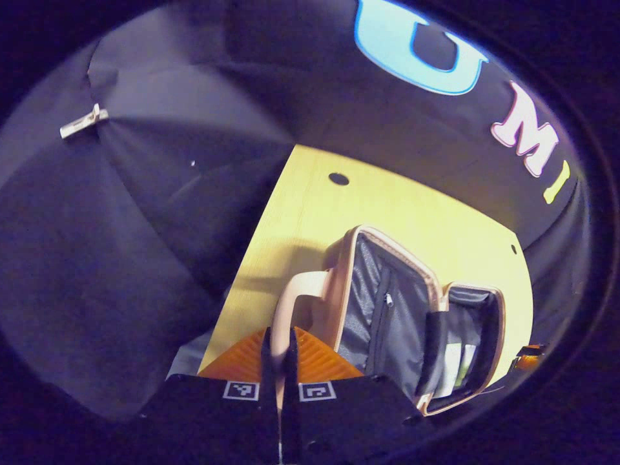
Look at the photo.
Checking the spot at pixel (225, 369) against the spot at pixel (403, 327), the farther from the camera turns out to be the spot at pixel (403, 327).
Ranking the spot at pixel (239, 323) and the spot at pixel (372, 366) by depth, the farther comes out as the spot at pixel (239, 323).
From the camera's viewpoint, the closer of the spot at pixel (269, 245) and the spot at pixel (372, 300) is the spot at pixel (372, 300).
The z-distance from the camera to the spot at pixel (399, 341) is 21.7 centimeters.
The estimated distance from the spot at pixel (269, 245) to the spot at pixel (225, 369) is 27.4 centimeters.
